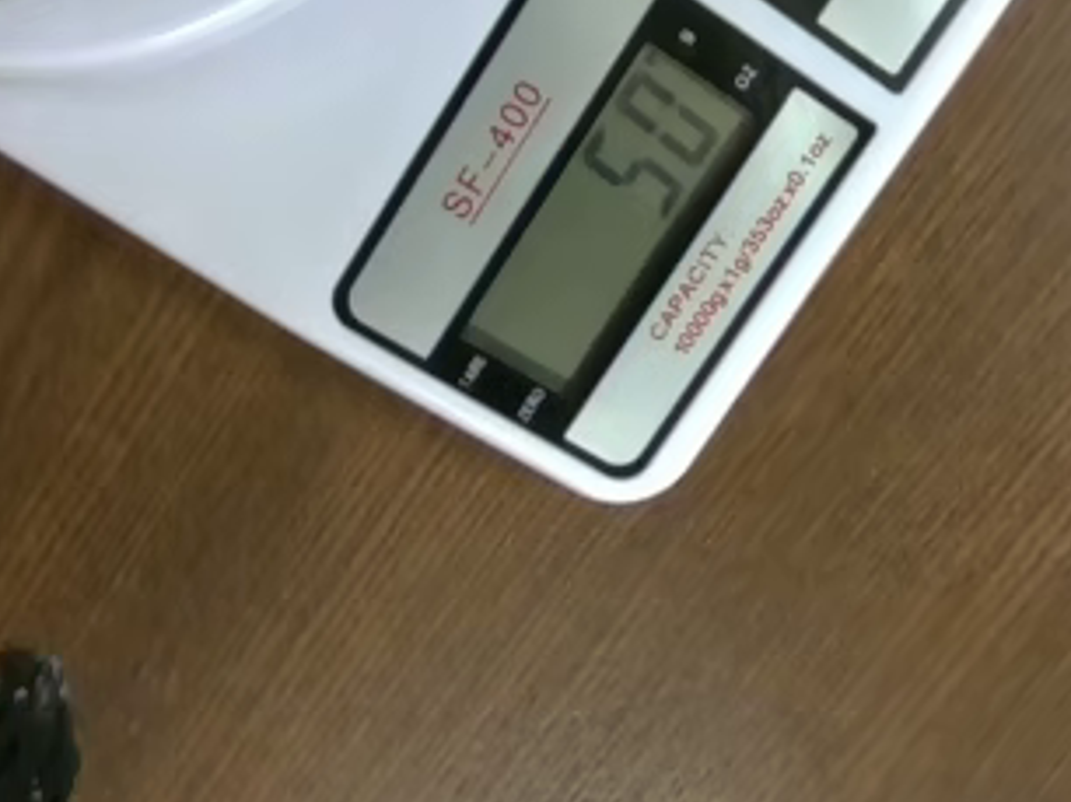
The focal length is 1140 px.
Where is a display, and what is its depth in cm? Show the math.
Position in the image: (635, 187)
Endpoints: (517, 370), (703, 81)
Span in the image = √((703 − 517)² + (370 − 81)²) = 344 px
Physical span ≈ 5.2 cm
Distance from the camera = focal length × physical span / span in the image = 1140 × 5.2 / 344 = 17.2 cm
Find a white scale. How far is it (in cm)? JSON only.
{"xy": [502, 85], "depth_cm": 16.5}
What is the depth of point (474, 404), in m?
0.178
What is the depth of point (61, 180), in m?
0.165
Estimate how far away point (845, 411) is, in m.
0.197
